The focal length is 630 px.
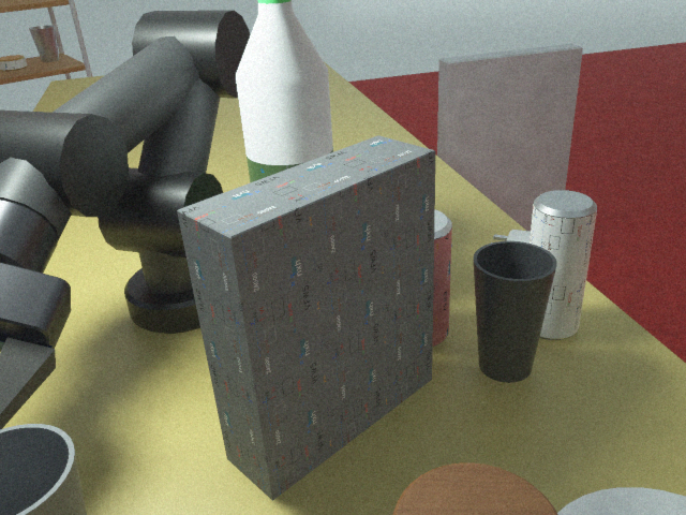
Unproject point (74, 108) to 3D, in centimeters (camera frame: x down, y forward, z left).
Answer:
(-12.5, 53.3, 22.6)

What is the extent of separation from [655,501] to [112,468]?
38.9 centimetres

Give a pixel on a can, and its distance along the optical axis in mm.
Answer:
(571, 247), 539 mm

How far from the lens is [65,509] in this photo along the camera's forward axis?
13.73 inches

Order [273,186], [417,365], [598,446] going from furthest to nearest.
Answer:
[417,365] → [598,446] → [273,186]

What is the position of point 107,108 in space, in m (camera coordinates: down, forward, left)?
(-0.128, 0.544, 0.202)

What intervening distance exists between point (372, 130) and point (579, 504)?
34.33 inches

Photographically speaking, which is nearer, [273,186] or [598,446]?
[273,186]

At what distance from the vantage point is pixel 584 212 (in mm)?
527

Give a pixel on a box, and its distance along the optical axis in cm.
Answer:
[315, 303], 41.2 cm

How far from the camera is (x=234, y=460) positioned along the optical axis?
18.70 inches

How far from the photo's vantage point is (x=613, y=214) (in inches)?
106.05

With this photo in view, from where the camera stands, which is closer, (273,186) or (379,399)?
(273,186)

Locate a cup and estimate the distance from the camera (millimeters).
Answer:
(510, 306), 497 millimeters

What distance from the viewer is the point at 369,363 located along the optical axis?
477 millimetres

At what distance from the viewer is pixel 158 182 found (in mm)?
595

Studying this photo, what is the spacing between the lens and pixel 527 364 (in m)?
0.54

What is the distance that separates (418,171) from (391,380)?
0.17 meters

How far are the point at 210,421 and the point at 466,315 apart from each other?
0.890ft

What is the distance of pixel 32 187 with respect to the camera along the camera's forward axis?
1.571 ft
